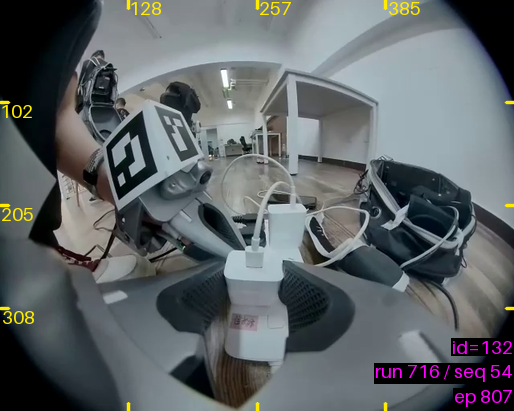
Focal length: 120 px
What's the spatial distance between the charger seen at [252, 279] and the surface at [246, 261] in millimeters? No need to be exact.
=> 14 mm
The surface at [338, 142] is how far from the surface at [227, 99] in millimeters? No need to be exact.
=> 5434 mm
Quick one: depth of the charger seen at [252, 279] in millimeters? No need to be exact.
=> 79 mm
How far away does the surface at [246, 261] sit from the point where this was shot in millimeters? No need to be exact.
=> 88 mm
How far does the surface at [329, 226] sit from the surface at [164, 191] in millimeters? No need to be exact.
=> 324 mm
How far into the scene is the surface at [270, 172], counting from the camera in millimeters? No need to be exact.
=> 1035 mm
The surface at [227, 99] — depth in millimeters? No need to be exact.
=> 4325 mm
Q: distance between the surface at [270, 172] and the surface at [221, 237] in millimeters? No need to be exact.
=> 973 mm
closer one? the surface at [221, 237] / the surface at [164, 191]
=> the surface at [164, 191]
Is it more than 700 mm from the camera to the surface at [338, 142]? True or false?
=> true
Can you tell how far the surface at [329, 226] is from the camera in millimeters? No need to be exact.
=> 272 mm
